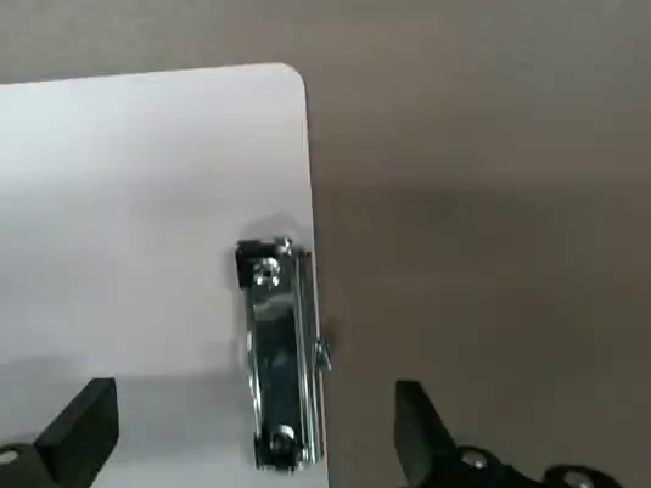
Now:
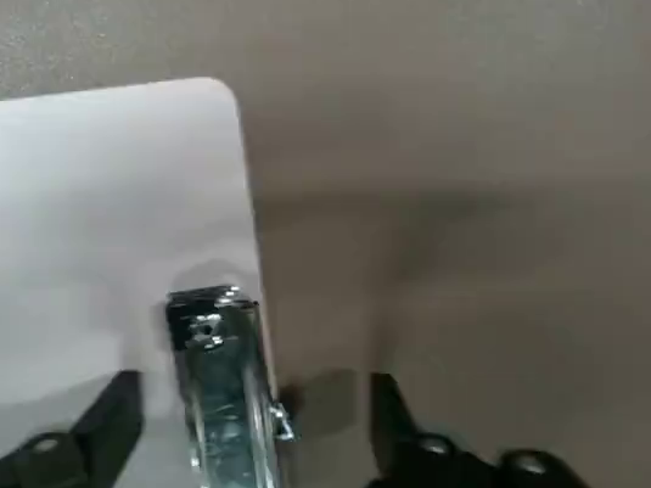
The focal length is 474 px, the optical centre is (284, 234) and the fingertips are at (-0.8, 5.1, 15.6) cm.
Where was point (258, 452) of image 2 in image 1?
[301, 377]
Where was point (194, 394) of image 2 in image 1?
[253, 327]
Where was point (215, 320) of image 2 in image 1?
[274, 265]
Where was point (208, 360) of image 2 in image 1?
[267, 299]
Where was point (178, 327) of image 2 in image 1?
[244, 268]
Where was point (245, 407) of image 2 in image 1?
[294, 338]
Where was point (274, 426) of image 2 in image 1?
[316, 359]
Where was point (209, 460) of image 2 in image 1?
[261, 383]
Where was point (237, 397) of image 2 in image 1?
[289, 330]
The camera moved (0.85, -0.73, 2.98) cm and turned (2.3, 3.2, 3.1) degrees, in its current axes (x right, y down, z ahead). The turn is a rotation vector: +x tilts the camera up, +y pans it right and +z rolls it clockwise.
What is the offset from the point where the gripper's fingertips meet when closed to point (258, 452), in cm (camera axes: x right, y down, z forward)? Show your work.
In image 1: (301, 377)
Lens distortion: small
Corrected for the turn = (301, 377) rotated by (-2.3, -3.2, -3.1) degrees = (283, 397)
Shift in y = 397 - 452 = -55 px
Pixels from centre = 397 - 234 = 163 px
Depth = (focal length × move down - pixels from centre × move ahead) / shift = (474 × (-0.73) - 163 × 2.98) / (-55) = (-346.02 - 485.74) / (-55) = -831.76 / (-55) = 15.1 cm
Right of the camera = (x - centre x) × depth / focal length = (258 - 284) × 15.1 / 474 = -0.8 cm
Down from the camera = (y - centre y) × depth / focal length = (452 - 234) × 15.1 / 474 = 6.9 cm
Offset = (right, down, depth) - fingertips = (-0.8, 6.9, 15.1) - (-0.8, 5.1, 15.6) = (0.0, 1.8, -0.5) cm
Between the fingers? no
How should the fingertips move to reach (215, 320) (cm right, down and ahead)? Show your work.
In image 1: (274, 265)
Lens distortion: small
Corrected for the turn = (274, 265) rotated by (-2.3, -3.2, -3.1) degrees = (250, 285)
Shift in x = 250 - 215 = 35 px
Pixels from centre = 250 - 284 = -34 px
Depth = (focal length × move right - pixels from centre × move ahead) / shift = (474 × 0.85 - (-34) × 2.98) / 35 = (402.9 - (-101.32)) / 35 = 504.22 / 35 = 14.4 cm
Right of the camera = (x - centre x) × depth / focal length = (215 - 284) × 14.4 / 474 = -2.1 cm
Down from the camera = (y - centre y) × depth / focal length = (320 - 234) × 14.4 / 474 = 2.6 cm
Offset = (right, down, depth) - fingertips = (-2.1, 2.6, 14.4) - (-0.8, 5.1, 15.6) = (-1.3, -2.5, -1.2) cm
Between the fingers? no
